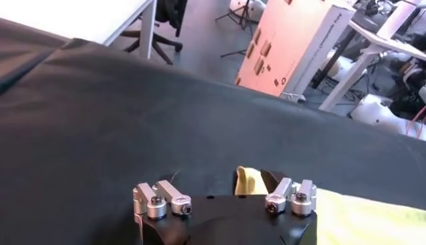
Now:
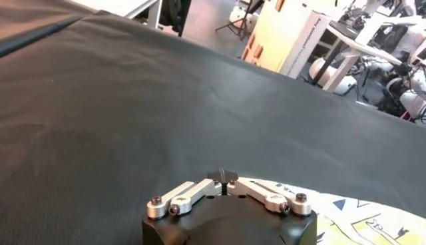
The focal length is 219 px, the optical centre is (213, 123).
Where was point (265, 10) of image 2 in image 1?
[273, 1]
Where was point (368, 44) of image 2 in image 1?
[391, 37]
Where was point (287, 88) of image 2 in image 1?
[325, 132]
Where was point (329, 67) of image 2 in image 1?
[341, 57]
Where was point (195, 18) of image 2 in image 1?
[193, 8]
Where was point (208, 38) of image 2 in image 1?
[208, 29]
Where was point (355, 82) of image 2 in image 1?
[365, 71]
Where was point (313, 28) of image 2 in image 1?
[332, 25]
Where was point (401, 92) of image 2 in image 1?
[421, 85]
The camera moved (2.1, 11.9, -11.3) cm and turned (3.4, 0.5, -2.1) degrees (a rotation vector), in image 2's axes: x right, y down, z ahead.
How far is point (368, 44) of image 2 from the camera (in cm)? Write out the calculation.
In image 1: (391, 37)
Lens distortion: small
With the camera's turn undone = (391, 37) rotated by (-3.4, -0.5, 2.1) degrees = (387, 59)
Parallax in x = 387 - 368 = 19 px
Pixels from centre = 387 - 213 = 174 px
Depth = (focal length × move right - pixels from centre × move ahead) / parallax = (219 × 2.1 - 174 × (-11.3)) / 19 = (459.9 - (-1966.2)) / 19 = 2426.1 / 19 = 127.7 cm
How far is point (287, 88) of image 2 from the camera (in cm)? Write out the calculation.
In image 1: (325, 132)
Lens distortion: small
With the camera's turn undone = (325, 132) rotated by (-3.4, -0.5, 2.1) degrees = (322, 149)
Parallax in y = 149 - 88 = 61 px
Pixels from centre = 149 - 123 = 26 px
Depth = (focal length × move down - pixels from centre × move ahead) / parallax = (219 × 11.9 - 26 × (-11.3)) / 61 = (2606.1 - (-293.8)) / 61 = 2899.9 / 61 = 47.5 cm
